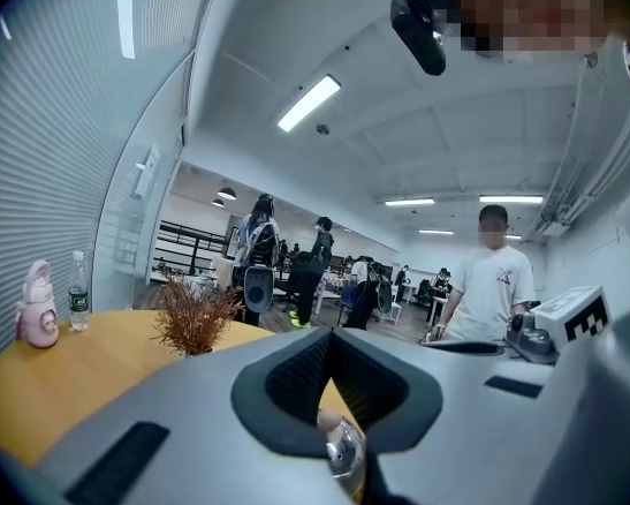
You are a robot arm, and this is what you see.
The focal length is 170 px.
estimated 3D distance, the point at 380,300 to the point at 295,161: 3.5 m
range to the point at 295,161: 3.8 m
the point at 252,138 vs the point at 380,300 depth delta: 0.9 m
